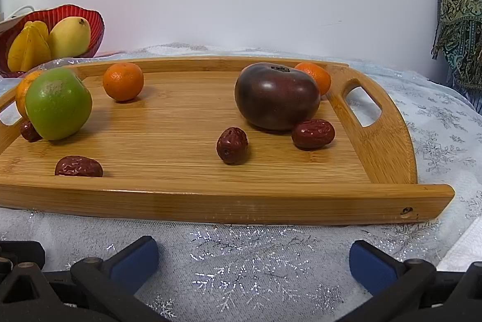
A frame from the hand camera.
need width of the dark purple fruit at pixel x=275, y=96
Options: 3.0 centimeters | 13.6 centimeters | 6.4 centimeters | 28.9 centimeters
6.4 centimeters
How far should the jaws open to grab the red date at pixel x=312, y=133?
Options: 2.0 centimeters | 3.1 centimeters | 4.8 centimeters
2.0 centimeters
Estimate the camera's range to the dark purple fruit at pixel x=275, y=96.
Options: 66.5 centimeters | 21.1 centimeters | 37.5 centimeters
21.1 centimeters
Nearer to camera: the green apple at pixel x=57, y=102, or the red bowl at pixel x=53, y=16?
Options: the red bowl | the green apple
the green apple
